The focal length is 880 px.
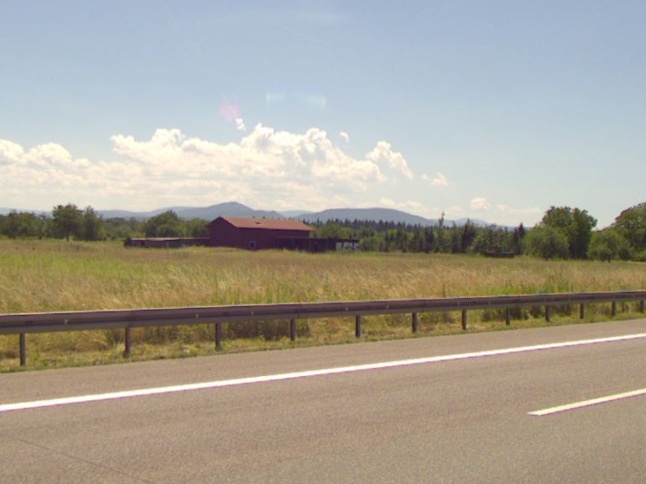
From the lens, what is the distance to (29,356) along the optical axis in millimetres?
13736

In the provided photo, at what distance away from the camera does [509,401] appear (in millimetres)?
9804

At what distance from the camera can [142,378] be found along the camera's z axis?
11380 millimetres

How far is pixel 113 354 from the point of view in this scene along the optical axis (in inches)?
548

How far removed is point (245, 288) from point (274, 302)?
3.08m

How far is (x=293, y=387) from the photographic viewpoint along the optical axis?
10592 millimetres

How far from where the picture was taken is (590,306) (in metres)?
27.2

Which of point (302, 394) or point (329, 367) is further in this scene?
point (329, 367)

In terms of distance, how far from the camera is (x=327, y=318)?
21.4 m

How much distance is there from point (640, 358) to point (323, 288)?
834 cm

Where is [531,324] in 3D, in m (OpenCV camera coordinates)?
(4.99, 1.93, 22.09)

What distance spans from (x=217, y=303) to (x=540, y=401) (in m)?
7.16

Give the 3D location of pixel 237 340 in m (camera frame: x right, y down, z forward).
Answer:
(-1.69, 1.84, 17.04)

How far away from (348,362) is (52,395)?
494 centimetres

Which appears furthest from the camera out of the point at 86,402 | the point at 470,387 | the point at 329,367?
the point at 329,367

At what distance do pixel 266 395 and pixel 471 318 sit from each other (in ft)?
51.8

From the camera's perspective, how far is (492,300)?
22.1 m

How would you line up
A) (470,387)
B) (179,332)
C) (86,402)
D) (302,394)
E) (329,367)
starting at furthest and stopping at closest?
(179,332) > (329,367) > (470,387) > (302,394) > (86,402)

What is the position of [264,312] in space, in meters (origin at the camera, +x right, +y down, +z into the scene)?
(-1.12, 1.28, 16.50)

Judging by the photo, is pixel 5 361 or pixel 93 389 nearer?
pixel 93 389

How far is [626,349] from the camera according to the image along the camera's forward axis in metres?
16.0

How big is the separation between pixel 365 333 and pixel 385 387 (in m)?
8.09

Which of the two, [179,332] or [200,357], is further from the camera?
[179,332]
